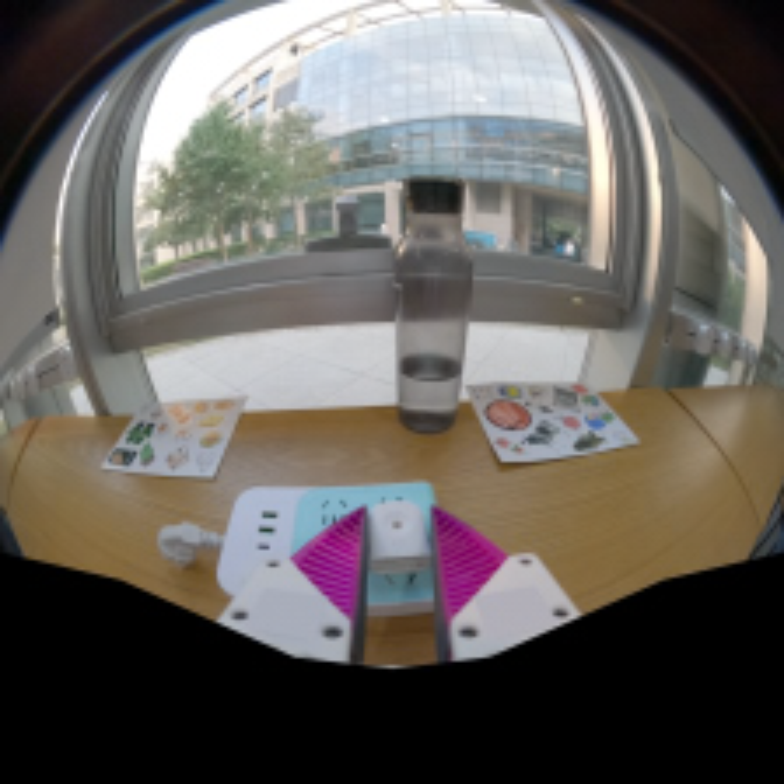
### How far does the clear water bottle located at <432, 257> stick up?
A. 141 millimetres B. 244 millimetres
B. 244 millimetres

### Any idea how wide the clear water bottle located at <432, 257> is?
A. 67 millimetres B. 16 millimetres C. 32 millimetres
A. 67 millimetres

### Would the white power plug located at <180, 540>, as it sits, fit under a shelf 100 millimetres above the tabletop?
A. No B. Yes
B. Yes

